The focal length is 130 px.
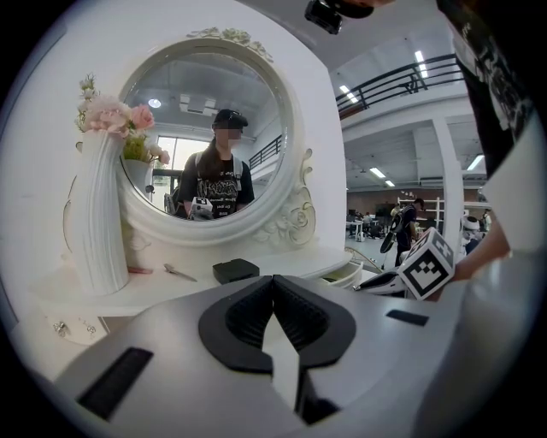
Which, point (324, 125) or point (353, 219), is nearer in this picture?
point (324, 125)

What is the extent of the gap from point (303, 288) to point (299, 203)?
31.4 cm

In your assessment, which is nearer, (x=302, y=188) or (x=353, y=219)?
(x=302, y=188)

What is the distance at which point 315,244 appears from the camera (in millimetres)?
432

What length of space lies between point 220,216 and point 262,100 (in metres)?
0.391

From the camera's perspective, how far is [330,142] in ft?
1.668

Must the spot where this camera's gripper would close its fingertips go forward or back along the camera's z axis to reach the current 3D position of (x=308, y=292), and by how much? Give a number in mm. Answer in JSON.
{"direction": "back", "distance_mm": 27}

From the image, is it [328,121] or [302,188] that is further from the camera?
[328,121]

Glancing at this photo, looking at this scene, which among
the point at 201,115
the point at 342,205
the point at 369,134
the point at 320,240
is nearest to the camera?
the point at 201,115

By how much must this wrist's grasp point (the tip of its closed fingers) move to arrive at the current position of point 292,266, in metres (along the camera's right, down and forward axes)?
(0.037, 0.058, 0.162)

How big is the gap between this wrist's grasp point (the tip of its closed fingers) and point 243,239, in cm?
19.9

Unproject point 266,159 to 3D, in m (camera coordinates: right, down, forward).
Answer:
(-0.017, -0.161, 0.348)

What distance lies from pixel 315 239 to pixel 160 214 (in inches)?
17.36

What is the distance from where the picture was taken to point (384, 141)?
1.972m

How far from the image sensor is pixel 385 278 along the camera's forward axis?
0.695 ft

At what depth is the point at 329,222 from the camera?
0.497m

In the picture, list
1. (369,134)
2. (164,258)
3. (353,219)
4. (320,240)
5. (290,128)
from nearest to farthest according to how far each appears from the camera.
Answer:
(164,258)
(290,128)
(320,240)
(369,134)
(353,219)

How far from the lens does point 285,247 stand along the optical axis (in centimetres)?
36.2

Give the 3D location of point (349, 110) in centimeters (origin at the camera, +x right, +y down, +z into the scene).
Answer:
(172.3, -236.7, 215.6)

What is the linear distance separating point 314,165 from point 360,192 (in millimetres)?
5283

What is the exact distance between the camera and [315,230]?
43.2 cm

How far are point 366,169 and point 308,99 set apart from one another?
432.4 cm

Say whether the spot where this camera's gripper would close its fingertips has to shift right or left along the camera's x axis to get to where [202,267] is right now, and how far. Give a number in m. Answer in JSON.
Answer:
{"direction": "left", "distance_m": 0.153}

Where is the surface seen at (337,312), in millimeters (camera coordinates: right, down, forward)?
(37, 55, 59)

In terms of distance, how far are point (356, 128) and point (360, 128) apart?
0.233ft

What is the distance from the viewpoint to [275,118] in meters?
0.362

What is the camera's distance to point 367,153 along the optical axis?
2.714 meters
